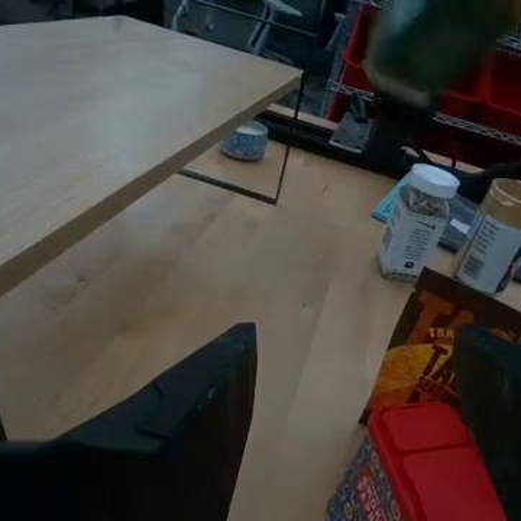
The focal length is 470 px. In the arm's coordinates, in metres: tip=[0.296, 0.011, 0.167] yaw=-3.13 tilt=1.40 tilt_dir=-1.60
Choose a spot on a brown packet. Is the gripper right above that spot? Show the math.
Brown packet: at (421, 346)
Where the gripper would land: below the image
Error right in the image ~ 0.073 m
Error up in the image ~ 0.116 m
Image right, in the arm's axes = (cos(yaw), sin(yaw)) = (cos(-3.13), sin(-3.13)) = (-1.000, -0.012)
Image up, in the arm's axes = (-sin(yaw), cos(yaw)) = (0.012, -1.000)
Move = error right * image right + error up * image up = 0.073 * (-1.000, -0.012) + 0.116 * (0.012, -1.000) = (-0.072, -0.117) m
New position = tip + move = (0.296, 0.011) + (-0.072, -0.117) = (0.224, -0.106) m
Length of the move = sqrt((-0.072)**2 + (-0.117)**2) = 0.137 m
Lined up (within 0.02 m)? 0.137 >= 0.02, so no
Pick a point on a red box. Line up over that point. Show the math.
Red box: at (427, 456)
Where the gripper would land: below the image
Error right in the image ~ 0.064 m
Error up in the image ~ 0.047 m
Image right, in the arm's axes = (cos(yaw), sin(yaw)) = (cos(-3.13), sin(-3.13)) = (-1.000, -0.012)
Image up, in the arm's axes = (-sin(yaw), cos(yaw)) = (0.012, -1.000)
Move = error right * image right + error up * image up = 0.064 * (-1.000, -0.012) + 0.047 * (0.012, -1.000) = (-0.063, -0.048) m
New position = tip + move = (0.296, 0.011) + (-0.063, -0.048) = (0.233, -0.037) m
Length of the move = sqrt((-0.063)**2 + (-0.048)**2) = 0.079 m
Lined up before the move (within 0.02 m)? 0.079 >= 0.02, so no
